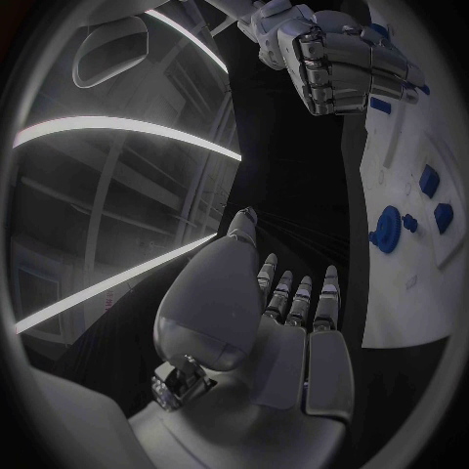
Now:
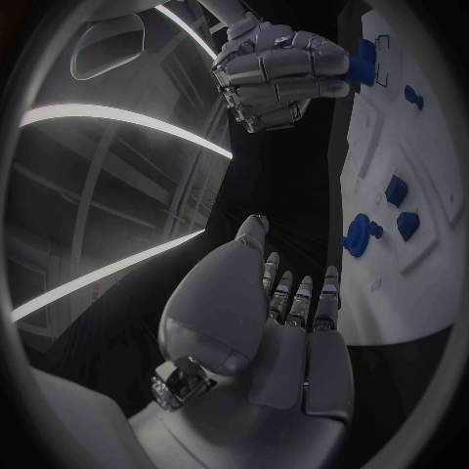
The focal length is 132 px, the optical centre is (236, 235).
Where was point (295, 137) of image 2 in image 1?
[305, 133]
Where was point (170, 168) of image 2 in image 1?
[180, 174]
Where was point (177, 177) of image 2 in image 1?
[187, 182]
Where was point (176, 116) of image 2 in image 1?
[183, 122]
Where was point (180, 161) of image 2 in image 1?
[189, 167]
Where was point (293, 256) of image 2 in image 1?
[309, 256]
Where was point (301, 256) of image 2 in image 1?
[317, 255]
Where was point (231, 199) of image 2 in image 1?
[242, 201]
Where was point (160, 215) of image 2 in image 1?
[172, 221]
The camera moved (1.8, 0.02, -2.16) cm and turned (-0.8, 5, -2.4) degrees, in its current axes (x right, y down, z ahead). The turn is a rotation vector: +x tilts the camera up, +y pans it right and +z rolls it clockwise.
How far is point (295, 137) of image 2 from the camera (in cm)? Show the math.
In image 1: (305, 133)
Lens distortion: too large to triangulate
Depth ≈ 98.3 cm
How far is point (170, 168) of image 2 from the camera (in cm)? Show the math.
In image 1: (180, 174)
Lens distortion: too large to triangulate
Depth ≈ 205.7 cm
